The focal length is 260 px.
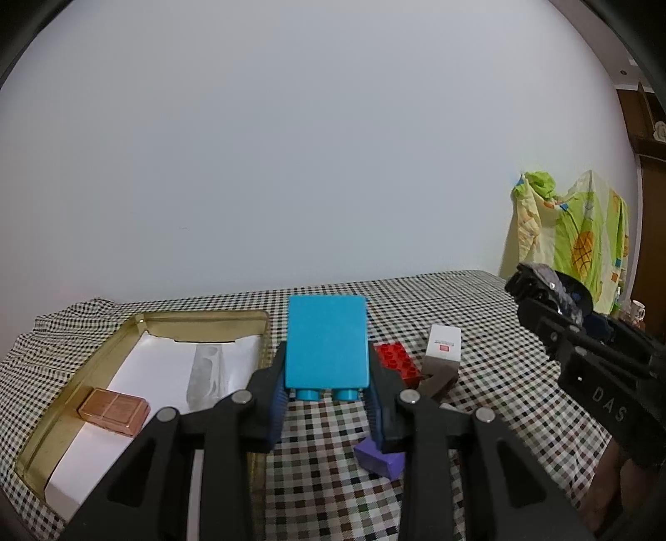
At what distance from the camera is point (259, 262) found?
421 millimetres

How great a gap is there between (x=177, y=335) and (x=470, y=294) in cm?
45.7

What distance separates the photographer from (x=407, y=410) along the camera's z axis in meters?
0.07

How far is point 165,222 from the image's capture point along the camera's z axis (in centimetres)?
35.8

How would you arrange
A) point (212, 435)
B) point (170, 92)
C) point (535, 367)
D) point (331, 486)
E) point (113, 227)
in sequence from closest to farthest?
point (212, 435) → point (331, 486) → point (535, 367) → point (170, 92) → point (113, 227)

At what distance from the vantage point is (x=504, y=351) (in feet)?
0.78

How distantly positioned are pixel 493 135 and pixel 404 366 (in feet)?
1.84

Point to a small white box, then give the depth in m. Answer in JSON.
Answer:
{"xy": [444, 341], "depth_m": 0.233}

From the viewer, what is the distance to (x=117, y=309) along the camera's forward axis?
34.4cm

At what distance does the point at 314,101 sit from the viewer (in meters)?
0.34

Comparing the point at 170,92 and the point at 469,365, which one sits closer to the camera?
the point at 469,365

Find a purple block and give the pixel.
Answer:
(381, 457)

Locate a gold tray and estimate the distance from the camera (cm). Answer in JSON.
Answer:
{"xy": [200, 318], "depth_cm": 26.4}

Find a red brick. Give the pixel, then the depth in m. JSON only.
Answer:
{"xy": [396, 360], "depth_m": 0.218}

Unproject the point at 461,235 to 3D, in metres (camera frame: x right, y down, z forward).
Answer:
(0.296, -0.104, 0.495)

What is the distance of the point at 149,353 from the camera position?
226 millimetres

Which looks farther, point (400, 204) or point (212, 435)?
point (400, 204)

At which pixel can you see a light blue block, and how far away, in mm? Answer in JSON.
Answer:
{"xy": [327, 345], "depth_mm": 97}

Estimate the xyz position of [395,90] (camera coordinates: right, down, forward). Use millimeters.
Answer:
(125, -346, 351)

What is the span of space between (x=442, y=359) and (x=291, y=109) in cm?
40.4

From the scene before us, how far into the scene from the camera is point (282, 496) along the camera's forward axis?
111mm

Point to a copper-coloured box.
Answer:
(113, 409)

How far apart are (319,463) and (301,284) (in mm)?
338
